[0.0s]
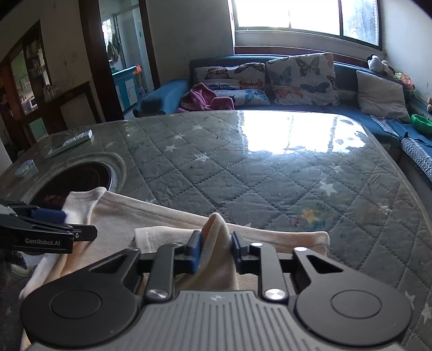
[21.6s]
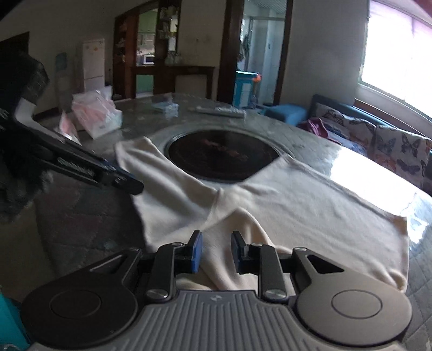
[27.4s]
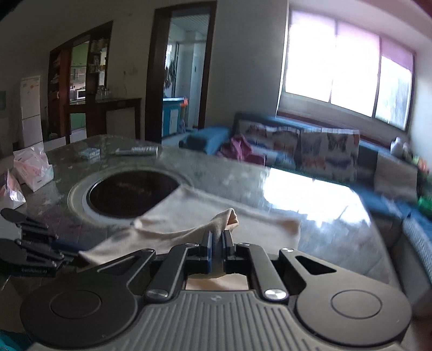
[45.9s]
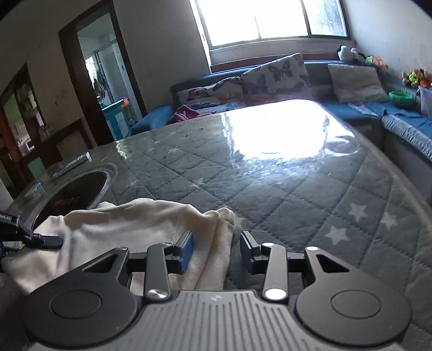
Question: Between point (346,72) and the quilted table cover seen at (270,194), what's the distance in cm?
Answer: Approx. 201.4 centimeters.

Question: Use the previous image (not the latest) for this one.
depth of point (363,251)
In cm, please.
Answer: Approx. 32.0 centimeters.

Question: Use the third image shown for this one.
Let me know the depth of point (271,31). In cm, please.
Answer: Approx. 158.4 centimeters.

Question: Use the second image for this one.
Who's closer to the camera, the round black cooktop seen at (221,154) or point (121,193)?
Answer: Point (121,193).

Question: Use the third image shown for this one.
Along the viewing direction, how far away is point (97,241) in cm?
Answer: Approx. 29.0 centimeters.

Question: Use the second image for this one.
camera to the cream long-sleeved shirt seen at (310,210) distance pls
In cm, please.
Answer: Approx. 25.6 centimeters.

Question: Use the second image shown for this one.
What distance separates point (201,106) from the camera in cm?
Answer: Approx. 68.6 centimeters.

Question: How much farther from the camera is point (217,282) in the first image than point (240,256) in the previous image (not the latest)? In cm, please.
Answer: 3.1 centimeters.

